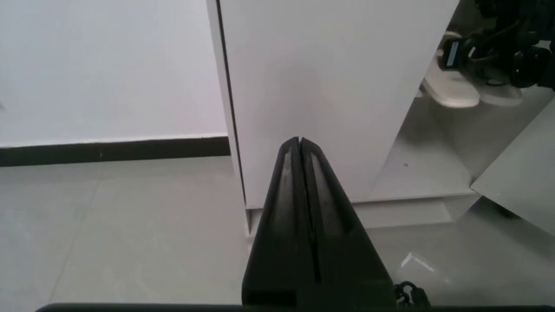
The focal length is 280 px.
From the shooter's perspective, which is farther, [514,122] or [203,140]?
[203,140]

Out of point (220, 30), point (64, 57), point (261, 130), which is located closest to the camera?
point (220, 30)

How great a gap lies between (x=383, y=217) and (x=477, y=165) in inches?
7.94

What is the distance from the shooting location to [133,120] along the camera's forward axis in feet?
1.957

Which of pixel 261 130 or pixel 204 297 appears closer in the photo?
pixel 261 130

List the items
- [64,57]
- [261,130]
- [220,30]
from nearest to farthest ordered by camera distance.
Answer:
1. [220,30]
2. [261,130]
3. [64,57]

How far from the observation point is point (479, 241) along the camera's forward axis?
0.584 m

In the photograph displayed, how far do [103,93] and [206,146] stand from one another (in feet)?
0.759

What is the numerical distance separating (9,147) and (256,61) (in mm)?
675

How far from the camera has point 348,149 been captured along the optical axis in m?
0.380

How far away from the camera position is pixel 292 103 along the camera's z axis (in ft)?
1.027

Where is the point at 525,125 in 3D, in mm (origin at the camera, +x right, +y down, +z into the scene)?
(352, -46, 390)

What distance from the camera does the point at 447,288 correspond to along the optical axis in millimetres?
523

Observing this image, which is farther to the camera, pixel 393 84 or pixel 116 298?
pixel 116 298

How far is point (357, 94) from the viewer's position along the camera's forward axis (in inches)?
12.26

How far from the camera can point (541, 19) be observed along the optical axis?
0.874ft

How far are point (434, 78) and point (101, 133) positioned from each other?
2.117ft

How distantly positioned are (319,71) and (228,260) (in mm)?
408

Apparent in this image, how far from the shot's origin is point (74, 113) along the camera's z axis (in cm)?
57.2

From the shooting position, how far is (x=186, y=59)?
1.662ft

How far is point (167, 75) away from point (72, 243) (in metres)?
0.386

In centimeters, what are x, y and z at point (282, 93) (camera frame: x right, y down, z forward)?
(0.6, -6.9, 30.1)

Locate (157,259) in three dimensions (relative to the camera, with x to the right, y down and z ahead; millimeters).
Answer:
(-230, 196, 539)
